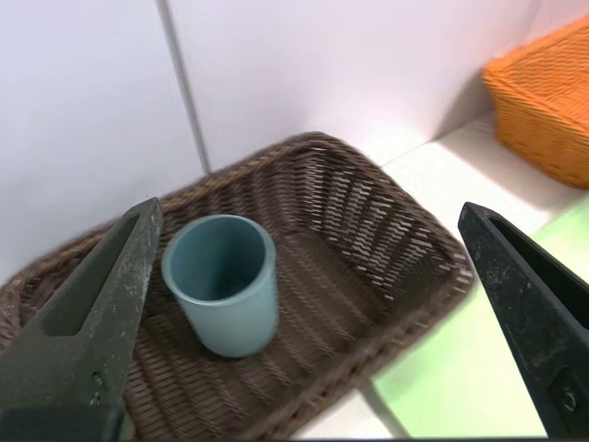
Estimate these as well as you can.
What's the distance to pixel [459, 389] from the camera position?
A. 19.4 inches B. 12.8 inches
B
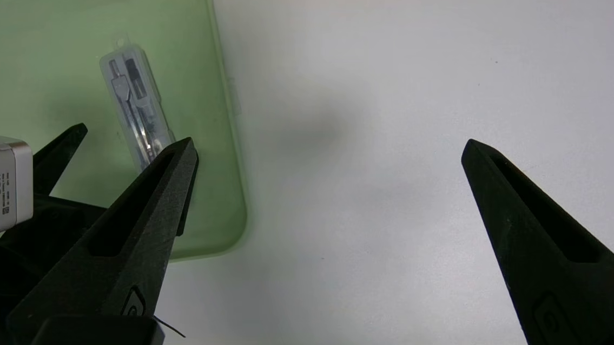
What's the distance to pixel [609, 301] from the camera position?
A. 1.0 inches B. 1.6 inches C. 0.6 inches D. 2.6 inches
D
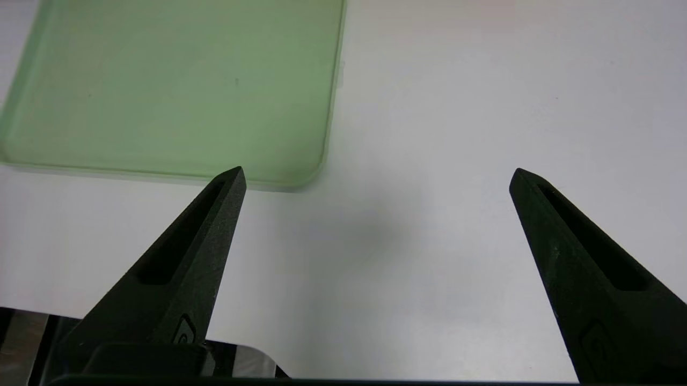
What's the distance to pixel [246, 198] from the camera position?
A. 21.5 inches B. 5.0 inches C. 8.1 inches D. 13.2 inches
D
